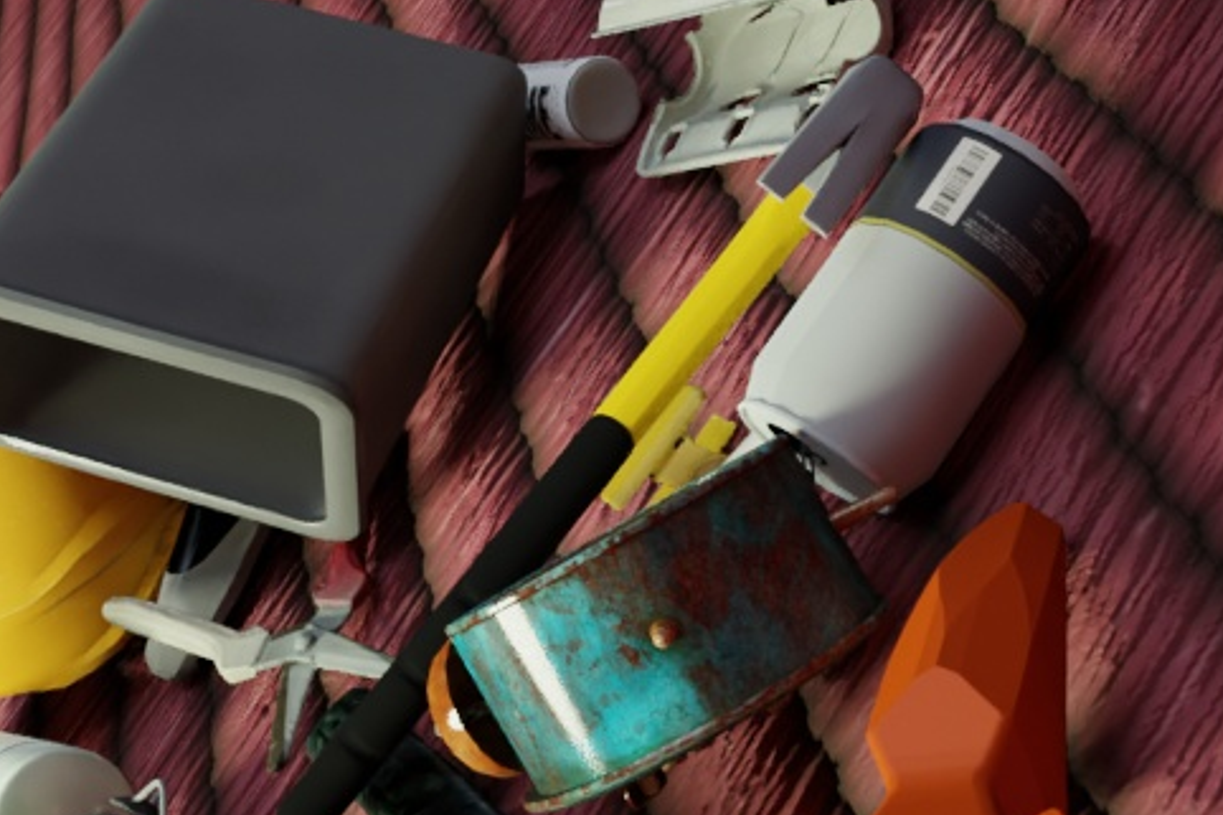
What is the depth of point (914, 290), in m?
0.688
